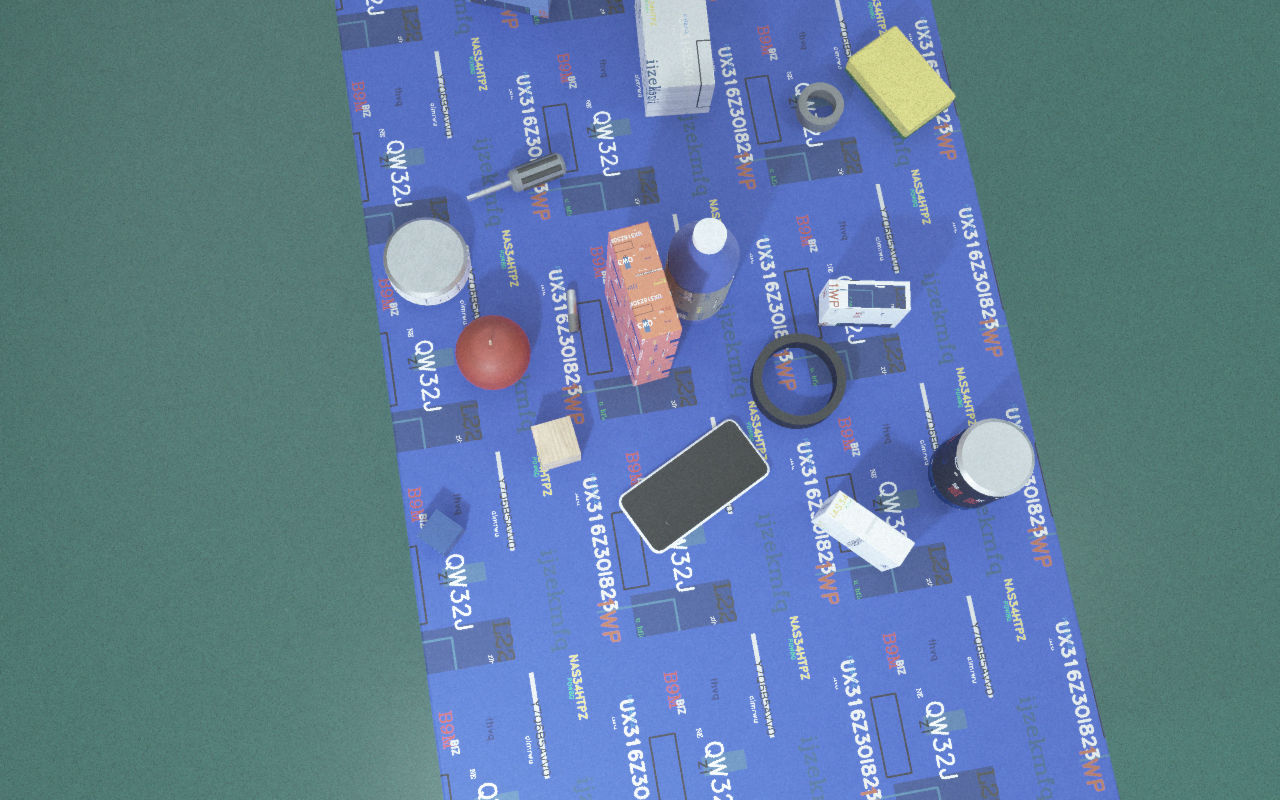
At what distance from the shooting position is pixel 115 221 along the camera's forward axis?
2.249 meters

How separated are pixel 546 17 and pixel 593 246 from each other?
26.3 cm

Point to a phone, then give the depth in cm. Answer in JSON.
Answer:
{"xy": [693, 486], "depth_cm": 128.1}

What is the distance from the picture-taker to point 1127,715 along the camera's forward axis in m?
2.153

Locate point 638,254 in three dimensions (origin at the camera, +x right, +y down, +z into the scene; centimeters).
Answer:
(-0.1, -12.9, 114.1)

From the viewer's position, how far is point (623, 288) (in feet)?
3.785

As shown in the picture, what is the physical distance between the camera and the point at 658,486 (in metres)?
1.280

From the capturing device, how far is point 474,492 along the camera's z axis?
127.8 cm

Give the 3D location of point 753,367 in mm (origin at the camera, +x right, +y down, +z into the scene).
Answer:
(115, -33, 1302)

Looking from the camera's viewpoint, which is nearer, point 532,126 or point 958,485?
point 958,485

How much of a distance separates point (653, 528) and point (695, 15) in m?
0.526

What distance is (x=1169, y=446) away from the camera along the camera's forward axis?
2252 mm

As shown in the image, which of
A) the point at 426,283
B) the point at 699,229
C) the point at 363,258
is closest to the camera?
the point at 699,229

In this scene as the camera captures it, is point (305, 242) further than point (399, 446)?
Yes

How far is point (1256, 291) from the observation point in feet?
7.608

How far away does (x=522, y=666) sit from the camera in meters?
1.246

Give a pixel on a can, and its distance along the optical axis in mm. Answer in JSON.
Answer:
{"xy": [427, 261], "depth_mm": 1289}

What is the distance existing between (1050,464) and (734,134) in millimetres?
1132

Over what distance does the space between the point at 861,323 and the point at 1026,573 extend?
0.300 metres
